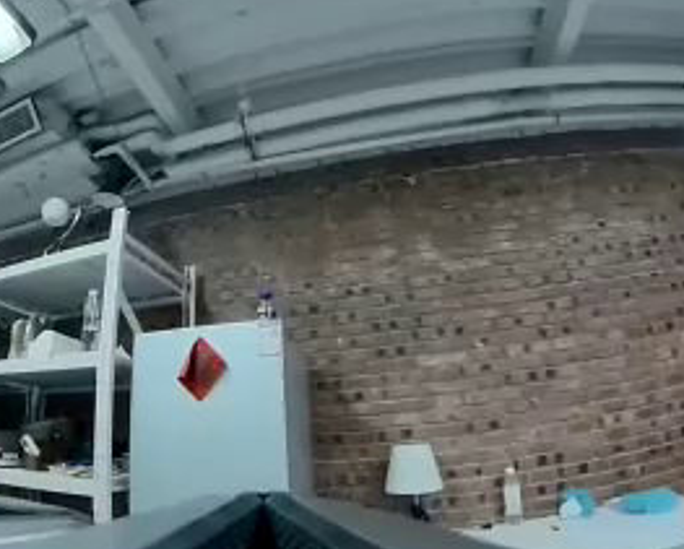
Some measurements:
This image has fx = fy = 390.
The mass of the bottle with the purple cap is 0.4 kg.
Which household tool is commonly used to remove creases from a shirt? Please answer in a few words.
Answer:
A clothes iron
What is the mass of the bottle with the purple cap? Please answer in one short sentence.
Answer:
The bottle with the purple cap has a mass of 0.4 kg.
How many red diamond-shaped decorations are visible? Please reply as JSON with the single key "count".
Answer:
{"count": 1}
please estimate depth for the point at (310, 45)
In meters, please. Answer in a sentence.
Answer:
The camera is separated from the point at (310, 45) by 1.77 m.
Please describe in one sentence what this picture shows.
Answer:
The picture shows an indoor space with a brick wall, a pale refrigerator-like cabinet bearing a red diamond-shaped decoration, a white shelving unit and a lamp, beneath a ceiling with exposed pipes.
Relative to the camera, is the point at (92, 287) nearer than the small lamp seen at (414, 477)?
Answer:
Nope
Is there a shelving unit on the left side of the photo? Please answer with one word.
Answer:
Yes
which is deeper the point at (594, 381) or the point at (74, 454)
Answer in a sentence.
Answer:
Between the point at (594, 381) and the point at (74, 454), the greater distance from the camera belongs to the point at (594, 381).
